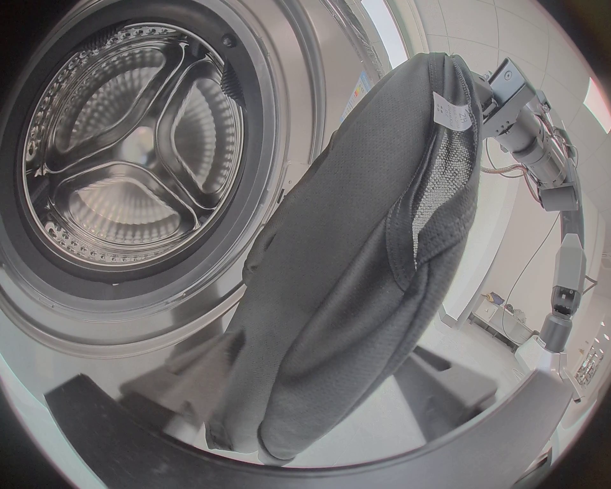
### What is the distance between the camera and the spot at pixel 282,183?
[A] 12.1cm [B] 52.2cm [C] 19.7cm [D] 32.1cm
[C] 19.7cm

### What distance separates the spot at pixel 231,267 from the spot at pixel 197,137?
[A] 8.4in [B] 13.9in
[B] 13.9in

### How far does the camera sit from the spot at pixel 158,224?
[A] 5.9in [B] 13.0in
[B] 13.0in

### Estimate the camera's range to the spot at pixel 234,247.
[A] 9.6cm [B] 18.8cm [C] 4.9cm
[B] 18.8cm

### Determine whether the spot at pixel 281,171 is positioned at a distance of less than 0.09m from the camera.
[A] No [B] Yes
[A] No

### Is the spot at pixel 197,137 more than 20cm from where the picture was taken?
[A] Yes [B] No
[A] Yes

